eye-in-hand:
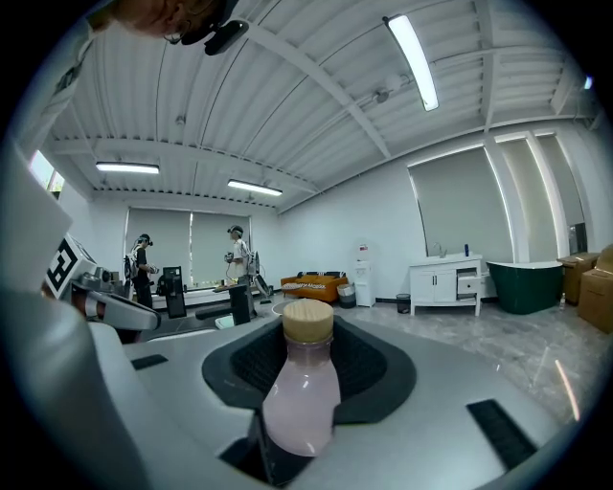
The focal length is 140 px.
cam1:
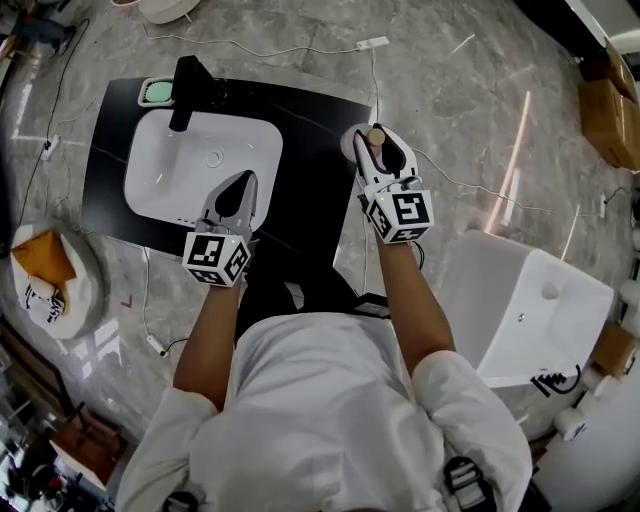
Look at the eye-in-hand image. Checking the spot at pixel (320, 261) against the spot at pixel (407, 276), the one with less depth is the spot at pixel (407, 276).
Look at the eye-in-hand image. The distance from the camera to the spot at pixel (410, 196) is 2.3 m.
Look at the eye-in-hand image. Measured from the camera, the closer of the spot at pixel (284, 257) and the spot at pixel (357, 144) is the spot at pixel (357, 144).
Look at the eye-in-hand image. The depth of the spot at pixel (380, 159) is 2.4 m.
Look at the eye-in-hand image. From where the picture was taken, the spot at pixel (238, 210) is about 4.1 m away.
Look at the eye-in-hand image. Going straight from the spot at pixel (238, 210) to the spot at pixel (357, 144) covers 3.7 m.
